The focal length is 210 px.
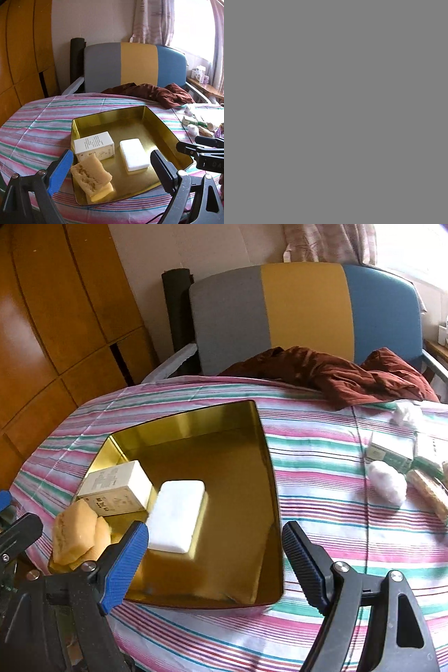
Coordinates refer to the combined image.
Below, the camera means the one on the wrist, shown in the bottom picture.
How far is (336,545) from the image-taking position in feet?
0.59

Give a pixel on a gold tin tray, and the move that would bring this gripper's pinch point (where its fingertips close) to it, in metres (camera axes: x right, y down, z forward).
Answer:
(185,427), offset (-0.061, -0.082, 0.233)

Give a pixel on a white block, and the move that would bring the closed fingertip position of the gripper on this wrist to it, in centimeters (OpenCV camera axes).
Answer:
(178, 515), offset (-4.6, 2.9, 10.0)

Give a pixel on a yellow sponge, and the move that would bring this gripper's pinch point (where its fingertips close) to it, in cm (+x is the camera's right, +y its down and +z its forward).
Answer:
(76, 534), offset (-15.5, 4.5, 4.8)

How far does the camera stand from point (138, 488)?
0.857 feet

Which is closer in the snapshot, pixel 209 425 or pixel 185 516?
pixel 185 516

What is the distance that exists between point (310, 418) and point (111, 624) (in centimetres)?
41.7

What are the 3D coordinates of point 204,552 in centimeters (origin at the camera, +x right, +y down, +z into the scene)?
(-2.0, 11.4, 21.1)

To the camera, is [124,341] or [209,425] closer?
[209,425]

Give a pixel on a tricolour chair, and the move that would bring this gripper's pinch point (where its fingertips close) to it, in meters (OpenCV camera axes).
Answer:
(305, 310), offset (0.353, -0.632, 0.584)

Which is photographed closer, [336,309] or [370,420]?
[370,420]

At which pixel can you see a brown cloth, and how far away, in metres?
(340, 372), 0.339 metres

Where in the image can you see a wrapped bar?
[433,496]

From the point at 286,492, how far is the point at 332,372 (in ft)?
0.82

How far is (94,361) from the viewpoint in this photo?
0.93 m

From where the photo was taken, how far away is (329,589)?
58 mm

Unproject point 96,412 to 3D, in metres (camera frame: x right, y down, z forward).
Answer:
(-0.424, -0.128, 0.614)

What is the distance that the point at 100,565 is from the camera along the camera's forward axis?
0.216 ft

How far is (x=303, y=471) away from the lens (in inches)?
10.40

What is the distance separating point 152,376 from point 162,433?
0.49 m

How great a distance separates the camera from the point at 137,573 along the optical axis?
0.662 ft

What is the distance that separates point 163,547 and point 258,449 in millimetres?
189

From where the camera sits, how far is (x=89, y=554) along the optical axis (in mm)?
183
